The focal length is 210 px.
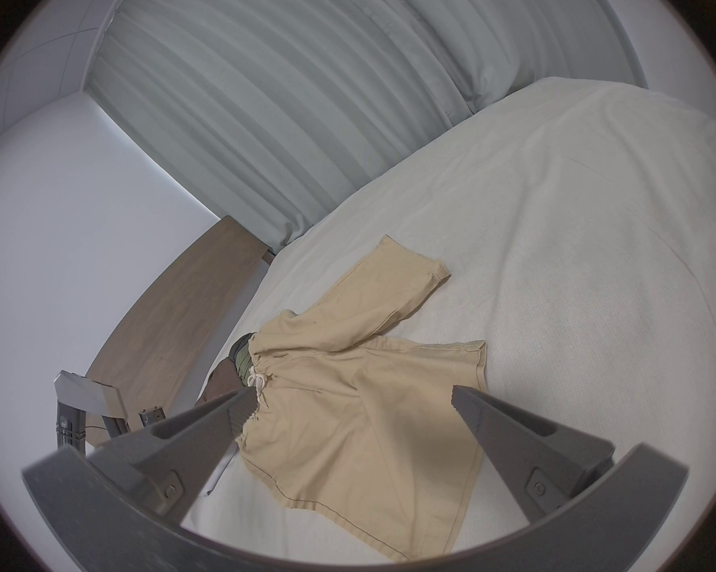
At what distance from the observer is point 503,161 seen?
1.165ft

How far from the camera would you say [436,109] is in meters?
0.782

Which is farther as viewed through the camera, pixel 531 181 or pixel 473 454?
pixel 531 181

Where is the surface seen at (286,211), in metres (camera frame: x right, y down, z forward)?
(-0.462, -0.485, 1.265)

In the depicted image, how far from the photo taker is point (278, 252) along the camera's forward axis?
4.717 feet

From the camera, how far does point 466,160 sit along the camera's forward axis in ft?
1.556

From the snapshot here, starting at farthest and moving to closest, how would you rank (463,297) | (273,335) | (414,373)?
(273,335), (463,297), (414,373)

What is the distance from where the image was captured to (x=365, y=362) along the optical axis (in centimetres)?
26.7

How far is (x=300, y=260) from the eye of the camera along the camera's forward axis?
2.961 feet

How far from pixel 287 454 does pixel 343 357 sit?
176 mm

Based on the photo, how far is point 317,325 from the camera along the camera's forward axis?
1.313 ft

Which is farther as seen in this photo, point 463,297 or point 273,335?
point 273,335

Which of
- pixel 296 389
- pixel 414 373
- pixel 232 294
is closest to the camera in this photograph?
pixel 414 373

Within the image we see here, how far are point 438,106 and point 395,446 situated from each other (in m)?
1.208

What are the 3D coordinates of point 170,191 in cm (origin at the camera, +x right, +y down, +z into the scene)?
(-129.0, -65.1, 104.9)

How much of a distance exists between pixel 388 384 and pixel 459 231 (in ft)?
0.864

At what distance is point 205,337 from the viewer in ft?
2.914

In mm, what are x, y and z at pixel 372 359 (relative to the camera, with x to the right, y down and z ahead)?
(19, 94, 260)

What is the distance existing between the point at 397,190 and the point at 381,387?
64.0cm

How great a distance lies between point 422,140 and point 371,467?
123.0cm

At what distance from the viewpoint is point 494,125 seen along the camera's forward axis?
50.5cm

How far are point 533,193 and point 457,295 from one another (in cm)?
21.7

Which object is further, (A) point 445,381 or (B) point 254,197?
(B) point 254,197
